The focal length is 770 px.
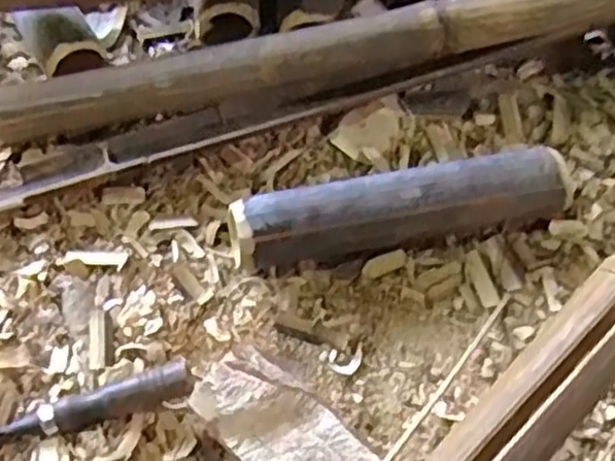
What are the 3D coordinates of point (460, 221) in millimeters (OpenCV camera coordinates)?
(116, -7, 600)

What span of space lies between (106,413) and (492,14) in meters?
0.424

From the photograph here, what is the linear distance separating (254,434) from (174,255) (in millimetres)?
166

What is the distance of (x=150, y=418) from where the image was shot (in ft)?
1.792

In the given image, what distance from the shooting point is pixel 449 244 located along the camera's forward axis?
634mm

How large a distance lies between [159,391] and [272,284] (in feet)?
0.415

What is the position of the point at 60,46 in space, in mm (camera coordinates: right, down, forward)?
(-205, -153, 629)

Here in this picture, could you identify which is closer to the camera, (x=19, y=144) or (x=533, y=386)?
(x=533, y=386)

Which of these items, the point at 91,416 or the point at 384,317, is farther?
the point at 384,317

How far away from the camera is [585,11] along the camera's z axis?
644mm

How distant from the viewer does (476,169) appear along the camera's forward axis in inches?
23.72

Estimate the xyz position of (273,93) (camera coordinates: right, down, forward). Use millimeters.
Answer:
(-28, -113, 639)

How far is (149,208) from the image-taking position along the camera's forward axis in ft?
2.051

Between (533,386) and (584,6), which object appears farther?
(584,6)

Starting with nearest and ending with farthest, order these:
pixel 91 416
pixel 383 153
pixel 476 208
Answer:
pixel 91 416, pixel 476 208, pixel 383 153

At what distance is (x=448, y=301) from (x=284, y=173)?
0.168m

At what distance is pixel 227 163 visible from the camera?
65.0 centimetres

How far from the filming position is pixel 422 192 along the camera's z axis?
0.591 metres

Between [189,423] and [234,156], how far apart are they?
0.737ft

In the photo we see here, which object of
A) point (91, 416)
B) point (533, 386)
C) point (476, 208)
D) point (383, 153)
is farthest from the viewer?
point (383, 153)

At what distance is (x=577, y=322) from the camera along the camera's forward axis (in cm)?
49.8

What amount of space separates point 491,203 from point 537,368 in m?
0.153

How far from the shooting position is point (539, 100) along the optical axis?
27.05 inches
